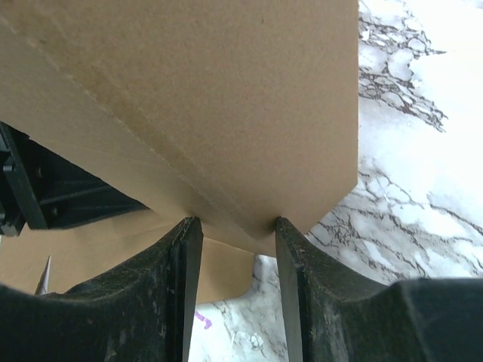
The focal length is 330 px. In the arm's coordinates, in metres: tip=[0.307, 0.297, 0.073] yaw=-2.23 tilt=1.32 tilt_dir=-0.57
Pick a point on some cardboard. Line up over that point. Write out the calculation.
Cardboard: at (189, 97)
Where the gripper would land: (237, 224)
Error right in the picture ≈ 0.016 m (as if seen from straight overhead; perspective puts the point's pixel left of the landing spot)
Error up in the picture ≈ 0.010 m
Picture right, in the arm's axes = (cos(yaw), sin(yaw)) = (cos(-2.23), sin(-2.23)) = (-0.612, -0.790)
Picture up, in the arm's axes = (-sin(yaw), cos(yaw)) = (0.790, -0.612)
Move = error right × picture right + error up × picture up = 0.016 × (-0.612, -0.790) + 0.010 × (0.790, -0.612) = (-0.002, -0.019) m
Goal = tip + move = (0.307, 0.297) + (-0.002, -0.019) = (0.305, 0.278) m
Length of the move = √((-0.002)² + (-0.019)²) = 0.019 m
Already lined up (within 0.02 m)? 0.019 < 0.02, so yes
